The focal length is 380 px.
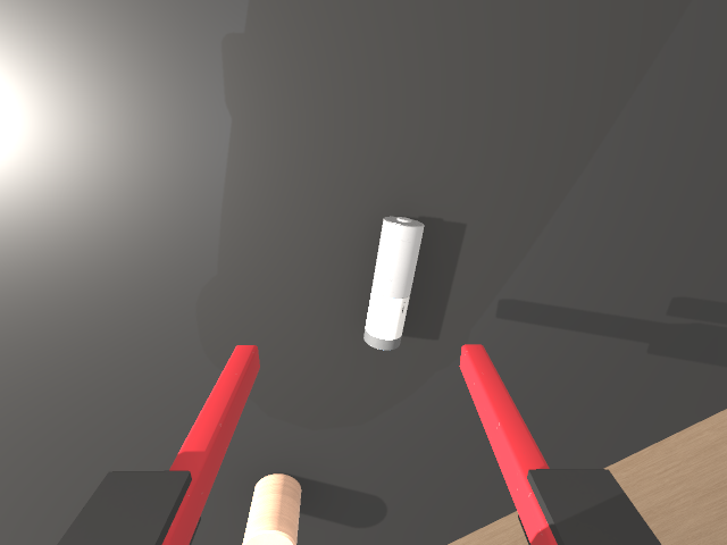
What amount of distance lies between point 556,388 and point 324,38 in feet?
0.811

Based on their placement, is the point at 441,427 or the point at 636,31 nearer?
the point at 636,31

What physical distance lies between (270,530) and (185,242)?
173mm

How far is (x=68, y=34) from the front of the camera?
0.539 feet

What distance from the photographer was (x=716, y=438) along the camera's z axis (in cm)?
161.0

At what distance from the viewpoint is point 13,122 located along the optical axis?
174 millimetres

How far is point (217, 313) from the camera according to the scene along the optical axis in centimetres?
21.5

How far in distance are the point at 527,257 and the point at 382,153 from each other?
4.01 inches

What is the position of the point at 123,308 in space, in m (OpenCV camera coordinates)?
(-0.133, 0.020, 0.210)

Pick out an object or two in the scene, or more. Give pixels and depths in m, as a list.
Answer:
- battery (392, 282): 0.194 m
- cylinder (274, 511): 0.234 m

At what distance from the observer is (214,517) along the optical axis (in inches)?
10.65

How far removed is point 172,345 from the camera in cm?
22.0

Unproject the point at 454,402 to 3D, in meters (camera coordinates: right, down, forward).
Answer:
(0.060, 0.086, 0.250)

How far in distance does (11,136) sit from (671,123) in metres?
0.323

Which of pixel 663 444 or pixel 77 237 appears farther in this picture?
pixel 663 444

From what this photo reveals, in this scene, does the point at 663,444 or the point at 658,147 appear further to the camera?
the point at 663,444

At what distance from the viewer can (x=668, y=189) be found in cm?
20.9

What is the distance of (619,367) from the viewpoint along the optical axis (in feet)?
0.819
